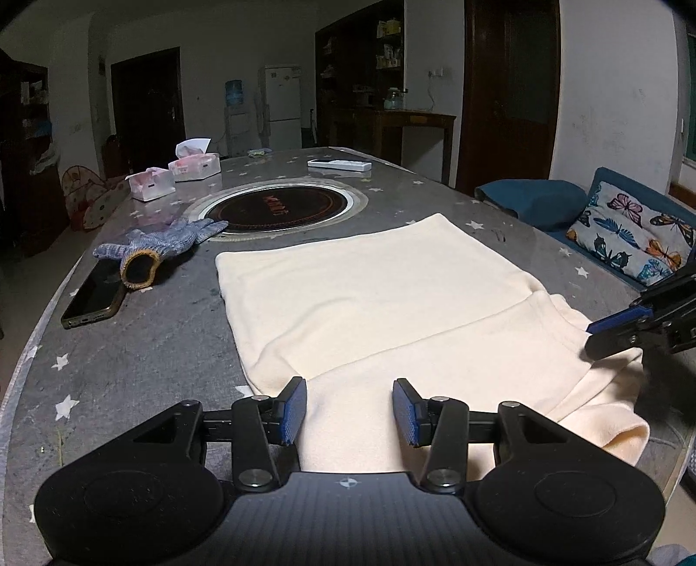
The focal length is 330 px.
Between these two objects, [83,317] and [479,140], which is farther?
[479,140]

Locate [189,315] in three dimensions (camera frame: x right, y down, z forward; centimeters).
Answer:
(-14.1, 0.8, 26.1)

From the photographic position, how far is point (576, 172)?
144.5cm

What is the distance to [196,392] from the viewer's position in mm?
193

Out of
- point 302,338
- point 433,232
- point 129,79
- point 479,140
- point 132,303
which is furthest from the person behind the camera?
point 129,79

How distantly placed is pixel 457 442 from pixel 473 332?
15.2cm

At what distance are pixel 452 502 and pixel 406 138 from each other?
3313 mm

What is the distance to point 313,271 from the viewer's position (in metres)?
0.305

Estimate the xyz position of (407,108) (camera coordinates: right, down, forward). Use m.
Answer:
(0.528, -1.820, 2.539)

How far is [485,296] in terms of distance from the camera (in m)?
0.273

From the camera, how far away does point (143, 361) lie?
21.3 cm

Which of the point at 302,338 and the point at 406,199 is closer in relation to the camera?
the point at 302,338

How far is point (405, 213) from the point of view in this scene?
1.525ft

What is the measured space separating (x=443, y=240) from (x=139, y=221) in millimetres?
526

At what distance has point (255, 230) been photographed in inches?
16.60

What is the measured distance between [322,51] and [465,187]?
3.361 m

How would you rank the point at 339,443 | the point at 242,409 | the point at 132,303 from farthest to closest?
the point at 132,303 > the point at 339,443 > the point at 242,409

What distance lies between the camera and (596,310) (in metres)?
0.267

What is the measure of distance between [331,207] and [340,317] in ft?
0.971

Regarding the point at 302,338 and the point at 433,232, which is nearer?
the point at 302,338

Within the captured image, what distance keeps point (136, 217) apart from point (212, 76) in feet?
14.906

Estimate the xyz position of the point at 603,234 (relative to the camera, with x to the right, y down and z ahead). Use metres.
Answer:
(1.132, -0.319, 1.088)

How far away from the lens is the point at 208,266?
0.335m
